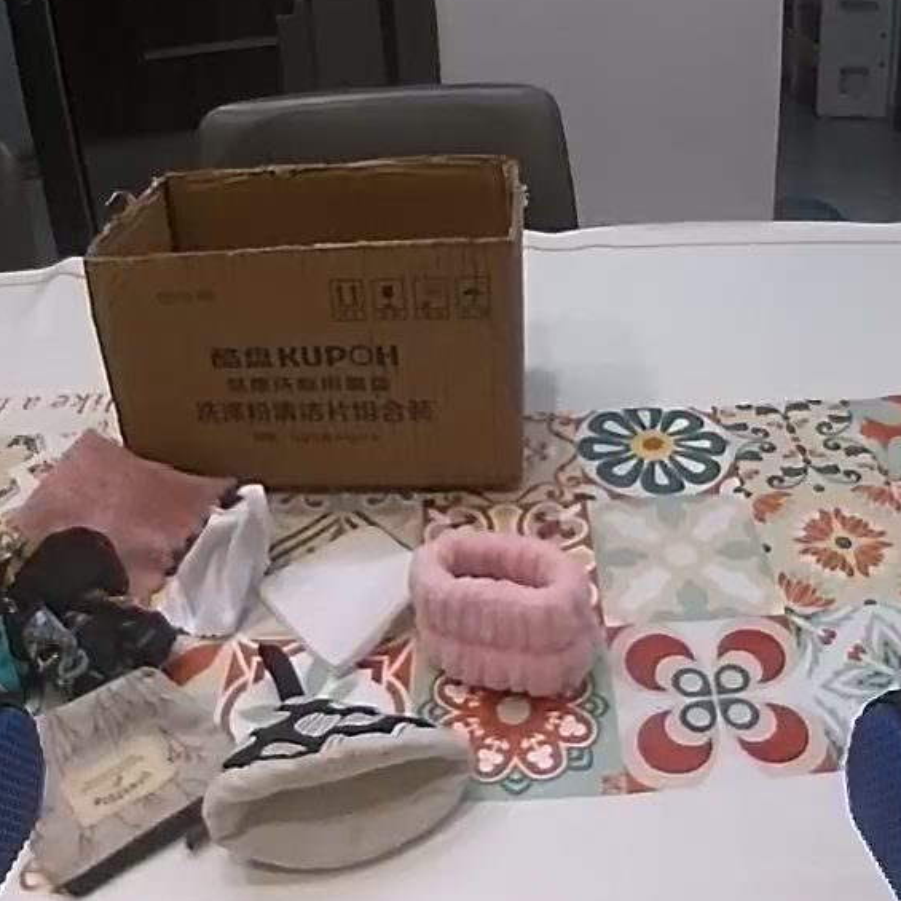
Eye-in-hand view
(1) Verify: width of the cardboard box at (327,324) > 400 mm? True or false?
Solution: false
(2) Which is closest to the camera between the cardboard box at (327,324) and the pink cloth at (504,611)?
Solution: pink cloth
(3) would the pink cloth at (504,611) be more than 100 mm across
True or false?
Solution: false
